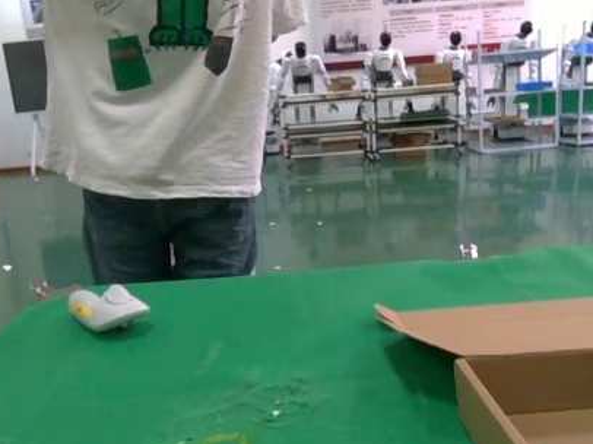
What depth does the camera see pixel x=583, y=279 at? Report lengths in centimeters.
It's 74.2 centimeters away.
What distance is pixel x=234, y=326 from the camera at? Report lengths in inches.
Pixel x=234, y=326 sits about 25.9 inches away.
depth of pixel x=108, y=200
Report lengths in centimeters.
Maybe 106.0 centimeters.
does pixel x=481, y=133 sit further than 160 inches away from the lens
Yes.
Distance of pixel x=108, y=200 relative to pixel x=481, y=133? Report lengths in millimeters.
Around 5564 millimeters.
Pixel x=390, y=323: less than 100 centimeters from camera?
Yes.
